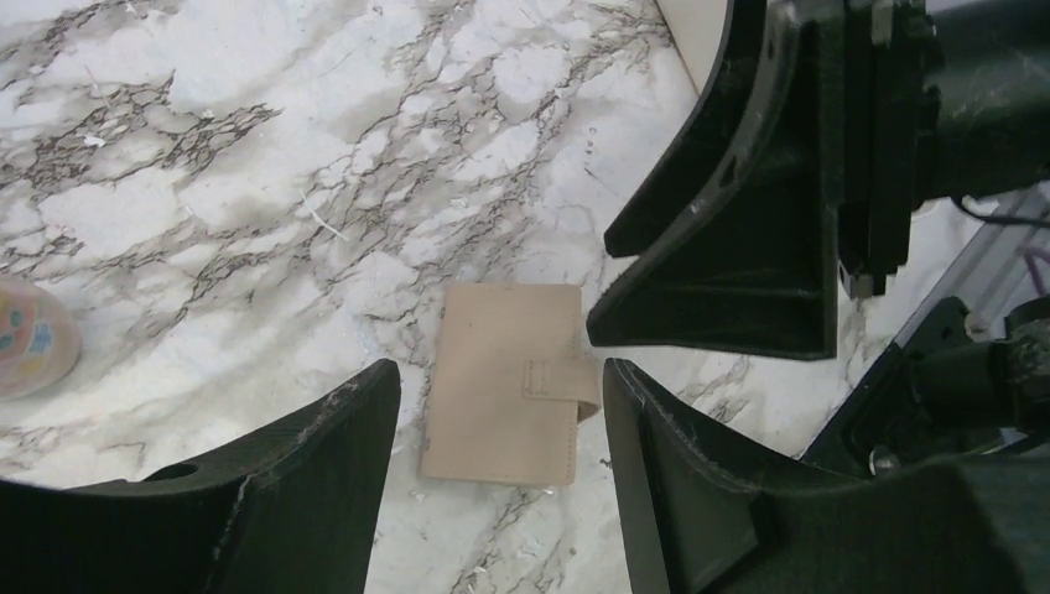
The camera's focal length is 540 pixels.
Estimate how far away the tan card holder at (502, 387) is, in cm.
28.5
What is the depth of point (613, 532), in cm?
31.2
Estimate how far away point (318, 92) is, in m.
0.32
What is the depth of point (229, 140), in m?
0.30
